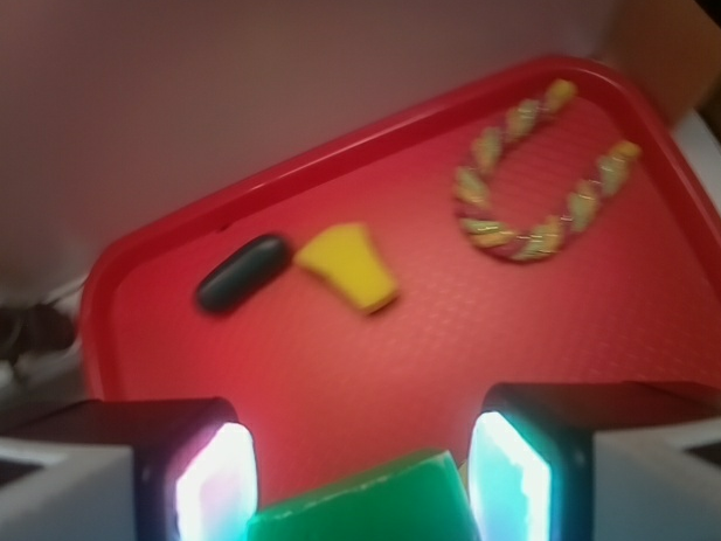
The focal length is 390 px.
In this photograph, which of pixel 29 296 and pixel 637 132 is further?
pixel 29 296

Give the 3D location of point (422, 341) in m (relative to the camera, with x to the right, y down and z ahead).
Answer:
(0.038, 0.044, 0.237)

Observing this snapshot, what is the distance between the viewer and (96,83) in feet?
0.608

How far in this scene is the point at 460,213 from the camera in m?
0.239

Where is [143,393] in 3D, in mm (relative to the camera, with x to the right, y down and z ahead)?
(-156, 88, 263)

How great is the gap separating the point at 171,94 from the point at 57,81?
0.183ft

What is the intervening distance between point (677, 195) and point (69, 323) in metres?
0.432

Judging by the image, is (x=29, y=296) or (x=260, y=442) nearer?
(x=260, y=442)

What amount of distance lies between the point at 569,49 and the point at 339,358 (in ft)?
0.822

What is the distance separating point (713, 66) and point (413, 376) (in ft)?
0.763

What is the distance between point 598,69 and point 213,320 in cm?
30.2

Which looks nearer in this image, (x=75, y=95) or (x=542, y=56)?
(x=75, y=95)

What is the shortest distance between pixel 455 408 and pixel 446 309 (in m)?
0.059

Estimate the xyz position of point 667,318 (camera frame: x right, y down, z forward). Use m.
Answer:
(0.178, 0.027, 0.215)

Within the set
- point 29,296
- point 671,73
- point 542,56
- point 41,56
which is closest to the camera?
point 41,56

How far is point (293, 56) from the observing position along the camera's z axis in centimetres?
20.8

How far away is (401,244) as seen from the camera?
0.825ft

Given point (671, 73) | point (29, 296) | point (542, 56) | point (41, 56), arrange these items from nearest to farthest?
point (41, 56)
point (671, 73)
point (542, 56)
point (29, 296)

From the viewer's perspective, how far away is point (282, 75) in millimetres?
216

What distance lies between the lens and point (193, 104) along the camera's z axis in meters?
0.214

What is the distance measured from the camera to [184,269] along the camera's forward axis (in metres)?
0.279

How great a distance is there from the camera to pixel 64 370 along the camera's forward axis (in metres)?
0.281

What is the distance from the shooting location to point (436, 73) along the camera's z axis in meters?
0.241
